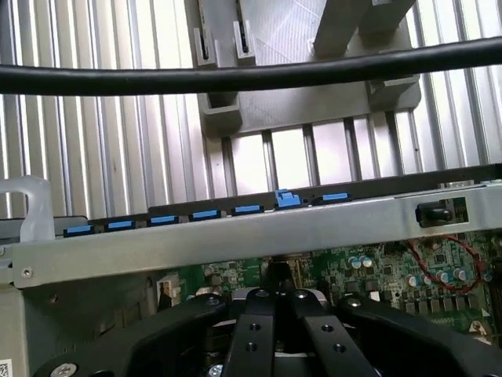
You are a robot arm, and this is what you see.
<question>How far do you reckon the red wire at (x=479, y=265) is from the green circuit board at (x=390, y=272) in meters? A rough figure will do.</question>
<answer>0.08</answer>
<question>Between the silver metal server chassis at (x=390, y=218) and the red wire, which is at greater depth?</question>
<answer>red wire</answer>
